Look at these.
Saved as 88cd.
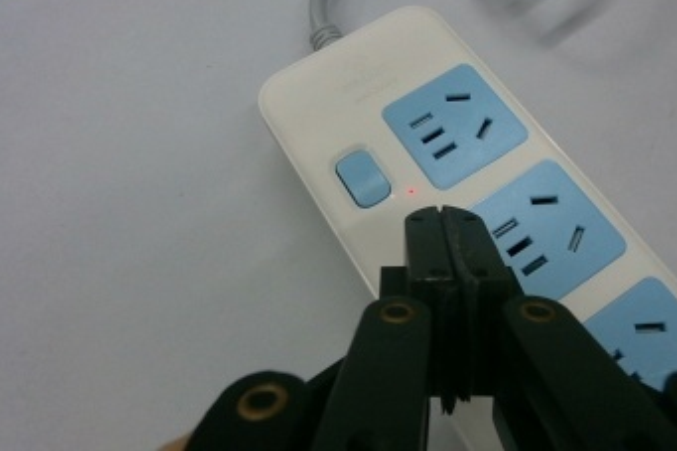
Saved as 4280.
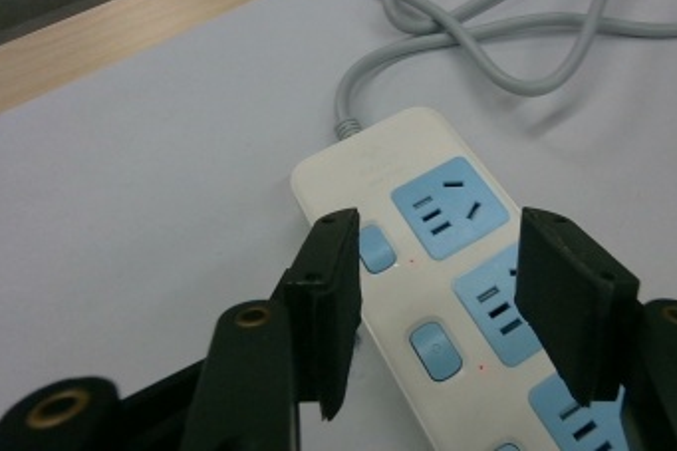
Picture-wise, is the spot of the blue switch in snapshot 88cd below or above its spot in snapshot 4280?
Above
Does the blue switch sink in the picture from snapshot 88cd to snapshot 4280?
Yes
